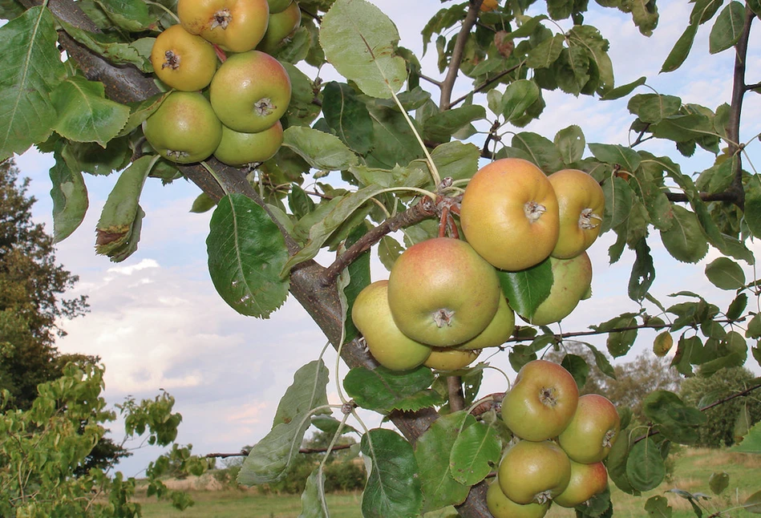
In the real scene, the green apple at <443, 292> and the apple at <511, 214> are separated by 50 mm, point to point.
Measured point to point, the point at <182, 106> and the green leaf at <246, 256> are 103 mm apart.
The point at <9, 92> lies at roughly 454 mm from the camera.
The apple at <511, 214> appears at a camera distance of 391 mm.
